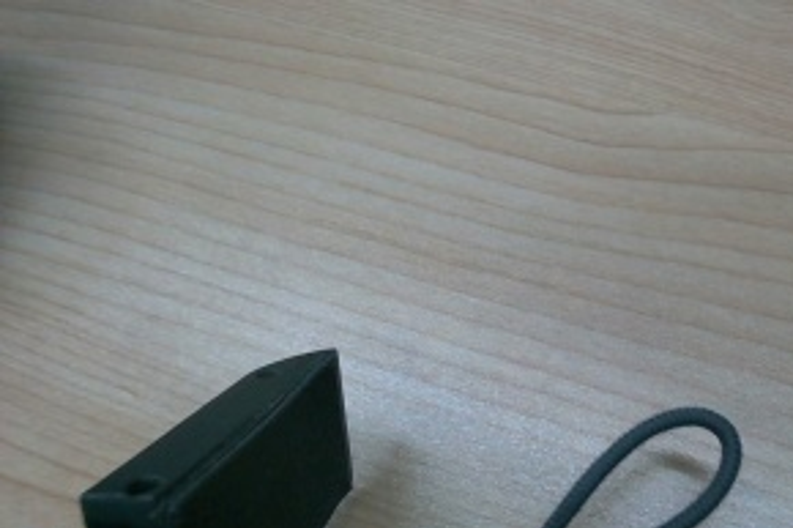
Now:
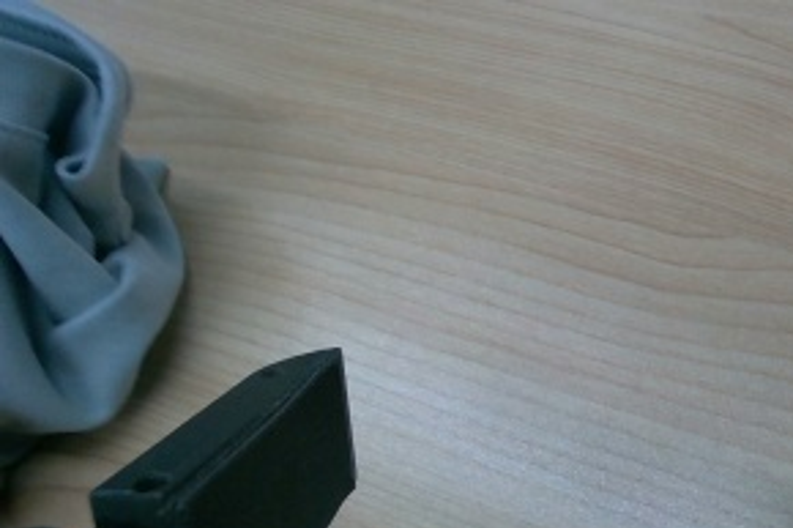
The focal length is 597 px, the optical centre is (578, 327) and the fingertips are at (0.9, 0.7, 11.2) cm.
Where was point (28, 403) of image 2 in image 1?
out of view
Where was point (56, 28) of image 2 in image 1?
out of view
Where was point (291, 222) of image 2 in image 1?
[125, 100]
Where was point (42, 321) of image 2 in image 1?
out of view
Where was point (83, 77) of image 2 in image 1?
out of view
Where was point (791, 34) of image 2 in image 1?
out of view
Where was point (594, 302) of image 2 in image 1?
[496, 187]
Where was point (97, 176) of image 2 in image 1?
out of view
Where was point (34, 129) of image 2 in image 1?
out of view
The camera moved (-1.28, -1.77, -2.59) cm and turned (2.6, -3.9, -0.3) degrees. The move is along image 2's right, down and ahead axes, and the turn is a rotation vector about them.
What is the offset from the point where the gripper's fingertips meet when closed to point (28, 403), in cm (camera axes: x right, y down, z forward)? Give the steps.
Match in image 1: out of view, so can't triangulate
Depth ≈ 12.9 cm
Right of the camera = (x - centre x) × depth / focal length = (28 - 578) × 12.9 / 597 = -11.9 cm
Down from the camera = (y - centre y) × depth / focal length = (403 - 327) × 12.9 / 597 = 1.6 cm
From the fingertips = (right, down, depth) - fingertips = (-11.9, 1.6, 12.9) - (0.9, 0.7, 11.2) = (-12.8, 0.9, 1.7) cm
Between the fingers? no
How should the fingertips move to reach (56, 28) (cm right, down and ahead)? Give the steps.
Match in image 1: out of view, so can't triangulate
Depth ≈ 14.5 cm
Right of the camera = (x - centre x) × depth / focal length = (56 - 578) × 14.5 / 597 = -12.7 cm
Down from the camera = (y - centre y) × depth / focal length = (28 - 327) × 14.5 / 597 = -7.3 cm
From the fingertips = (right, down, depth) - fingertips = (-12.7, -7.3, 14.5) - (0.9, 0.7, 11.2) = (-13.6, -8.0, 3.3) cm
Between the fingers? no
